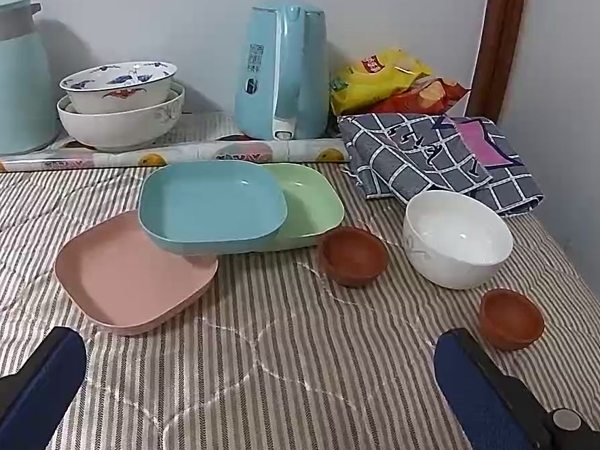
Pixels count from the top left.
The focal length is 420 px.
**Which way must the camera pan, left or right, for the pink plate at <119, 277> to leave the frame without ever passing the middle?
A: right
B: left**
A

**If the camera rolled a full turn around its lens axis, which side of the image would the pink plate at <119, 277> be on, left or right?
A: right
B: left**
B

